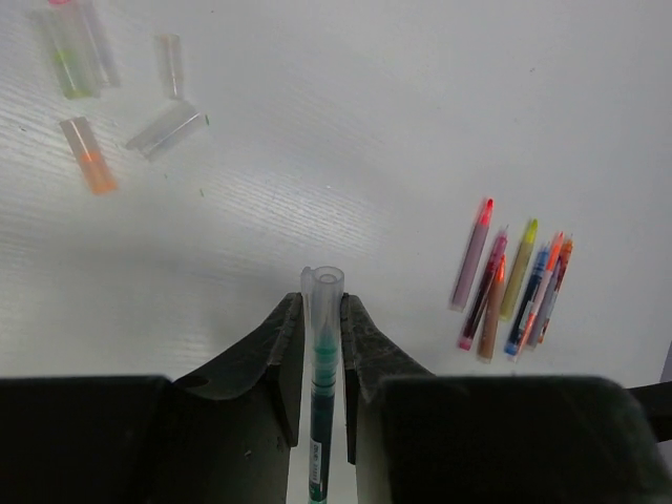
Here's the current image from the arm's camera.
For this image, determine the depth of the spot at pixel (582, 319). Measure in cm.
approximately 47.4 cm
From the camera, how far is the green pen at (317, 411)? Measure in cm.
approximately 17.2 cm
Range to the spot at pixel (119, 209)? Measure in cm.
approximately 22.9 cm
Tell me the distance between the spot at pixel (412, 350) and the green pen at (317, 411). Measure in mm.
approximately 195 mm
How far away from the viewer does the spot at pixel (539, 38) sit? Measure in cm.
approximately 37.5 cm
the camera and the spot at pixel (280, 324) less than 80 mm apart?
no
